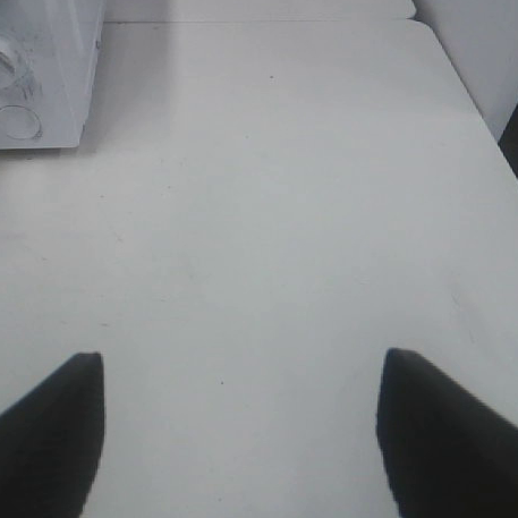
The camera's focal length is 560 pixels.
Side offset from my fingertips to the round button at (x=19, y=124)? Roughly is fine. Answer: Left 180 mm
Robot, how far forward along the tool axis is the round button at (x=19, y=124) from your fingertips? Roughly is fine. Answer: 391 mm
